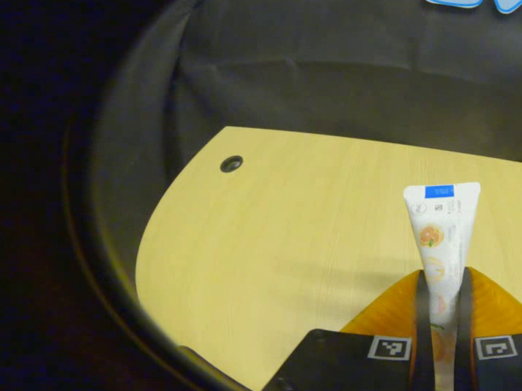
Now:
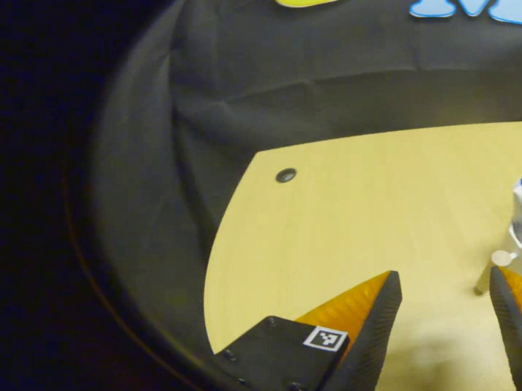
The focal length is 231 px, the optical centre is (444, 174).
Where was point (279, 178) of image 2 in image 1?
[226, 163]
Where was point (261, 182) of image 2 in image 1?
[207, 164]
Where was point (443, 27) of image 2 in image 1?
[460, 21]
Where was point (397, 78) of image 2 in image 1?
[386, 76]
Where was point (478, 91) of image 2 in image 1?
[486, 113]
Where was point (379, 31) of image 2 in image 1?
[379, 15]
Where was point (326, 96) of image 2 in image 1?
[304, 82]
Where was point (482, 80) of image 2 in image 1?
[495, 101]
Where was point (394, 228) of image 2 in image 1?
[278, 277]
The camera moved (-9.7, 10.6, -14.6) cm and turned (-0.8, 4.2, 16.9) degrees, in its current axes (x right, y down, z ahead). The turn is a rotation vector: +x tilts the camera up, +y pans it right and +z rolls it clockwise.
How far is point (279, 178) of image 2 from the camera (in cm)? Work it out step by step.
Match in image 1: (226, 163)
Lens distortion: too large to triangulate
Depth by eye ≈ 44.0 cm
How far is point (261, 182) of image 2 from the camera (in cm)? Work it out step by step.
Match in image 1: (207, 164)
Lens distortion: too large to triangulate
Depth by eye ≈ 42.2 cm
